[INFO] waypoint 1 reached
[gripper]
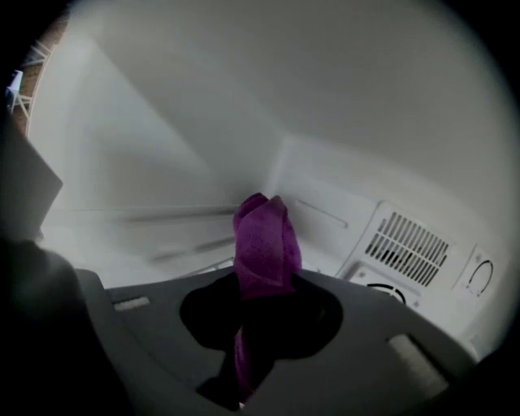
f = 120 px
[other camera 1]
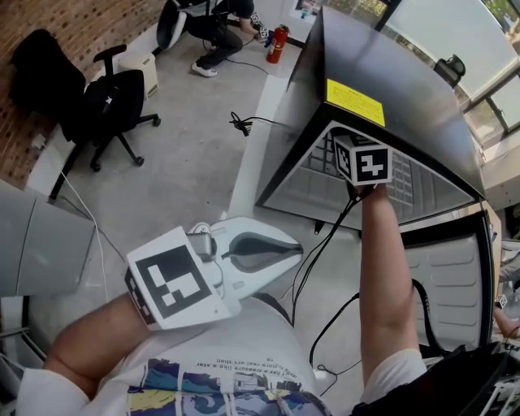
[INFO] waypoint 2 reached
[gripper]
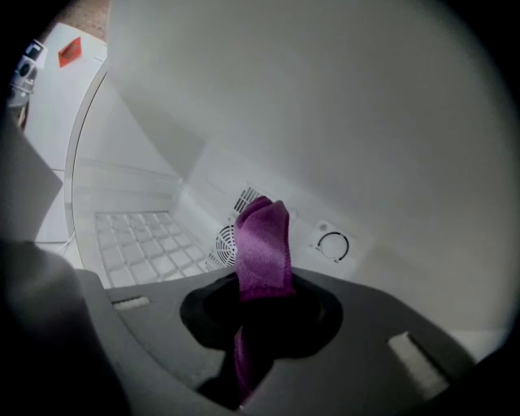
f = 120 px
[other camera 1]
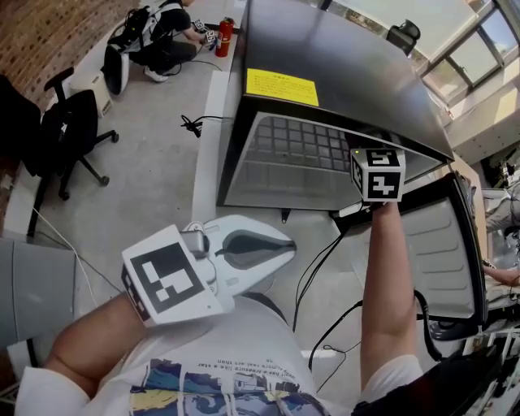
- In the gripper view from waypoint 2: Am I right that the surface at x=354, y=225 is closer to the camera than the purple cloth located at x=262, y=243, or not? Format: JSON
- {"estimate": false}
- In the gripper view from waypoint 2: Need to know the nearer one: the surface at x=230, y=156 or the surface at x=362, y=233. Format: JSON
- {"estimate": "surface at x=362, y=233"}
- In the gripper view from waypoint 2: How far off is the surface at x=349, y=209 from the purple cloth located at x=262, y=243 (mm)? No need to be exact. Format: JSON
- {"estimate_mm": 133}
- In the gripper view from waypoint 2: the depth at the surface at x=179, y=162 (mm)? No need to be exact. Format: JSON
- {"estimate_mm": 200}
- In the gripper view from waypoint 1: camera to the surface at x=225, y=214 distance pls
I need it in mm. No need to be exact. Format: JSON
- {"estimate_mm": 126}
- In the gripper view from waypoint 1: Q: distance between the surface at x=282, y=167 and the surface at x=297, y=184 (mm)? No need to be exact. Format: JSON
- {"estimate_mm": 26}
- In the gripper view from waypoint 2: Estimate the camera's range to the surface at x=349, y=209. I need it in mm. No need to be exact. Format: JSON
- {"estimate_mm": 147}
